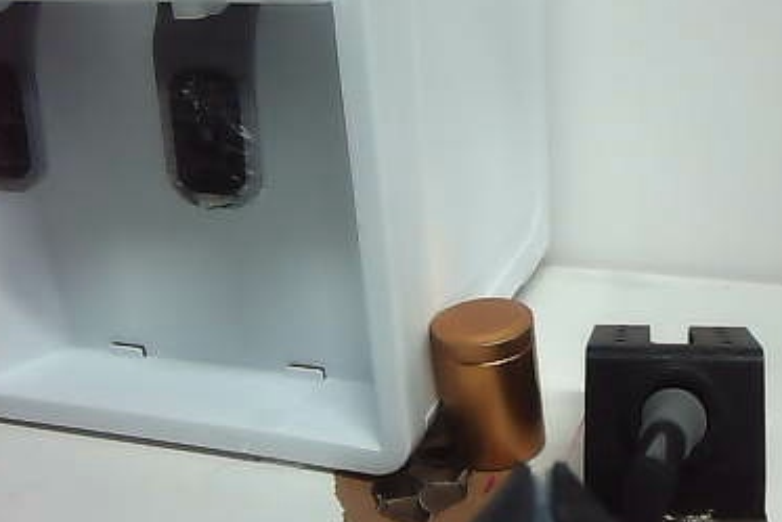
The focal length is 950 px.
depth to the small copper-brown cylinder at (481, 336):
41 cm
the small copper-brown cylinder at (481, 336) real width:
4 cm
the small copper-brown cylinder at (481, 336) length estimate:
8 cm
